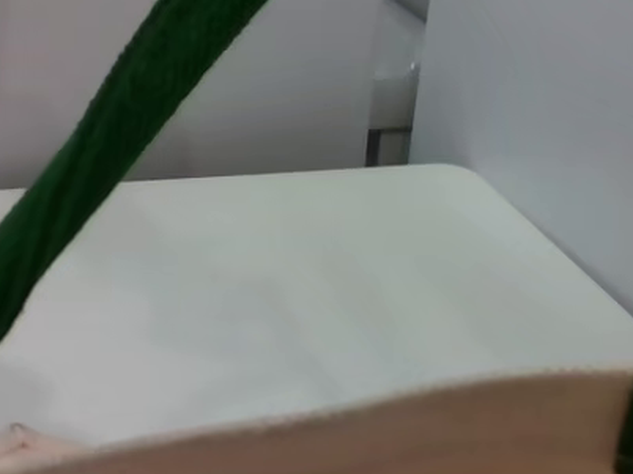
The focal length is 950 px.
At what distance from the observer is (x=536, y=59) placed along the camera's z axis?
2.377ft

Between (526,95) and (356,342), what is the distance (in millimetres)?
271

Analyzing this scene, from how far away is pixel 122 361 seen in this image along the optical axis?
0.54 metres

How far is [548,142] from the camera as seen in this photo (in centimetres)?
72.2

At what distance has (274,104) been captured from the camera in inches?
33.03

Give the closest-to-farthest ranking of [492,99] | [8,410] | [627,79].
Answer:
[8,410] < [627,79] < [492,99]

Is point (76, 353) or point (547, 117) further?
point (547, 117)

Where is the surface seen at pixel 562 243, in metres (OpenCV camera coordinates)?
(0.184, 0.005, 0.729)

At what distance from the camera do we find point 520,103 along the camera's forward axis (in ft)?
2.46

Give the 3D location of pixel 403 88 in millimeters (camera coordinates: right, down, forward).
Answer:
(84, -142, 922)

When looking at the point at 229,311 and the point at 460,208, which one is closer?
the point at 229,311

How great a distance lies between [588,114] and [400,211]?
154 millimetres

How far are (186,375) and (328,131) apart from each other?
38.6 cm

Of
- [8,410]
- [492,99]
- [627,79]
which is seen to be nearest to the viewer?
[8,410]

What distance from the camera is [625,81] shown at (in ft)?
2.06

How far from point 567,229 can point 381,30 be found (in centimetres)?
30.8

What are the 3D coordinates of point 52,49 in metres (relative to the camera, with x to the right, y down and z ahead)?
(-0.203, -0.145, 0.726)

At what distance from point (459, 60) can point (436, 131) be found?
7.9cm

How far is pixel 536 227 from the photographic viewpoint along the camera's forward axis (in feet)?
2.45

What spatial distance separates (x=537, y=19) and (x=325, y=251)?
23.5cm

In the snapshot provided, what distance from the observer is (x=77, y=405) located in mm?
505

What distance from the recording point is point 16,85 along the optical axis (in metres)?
0.73
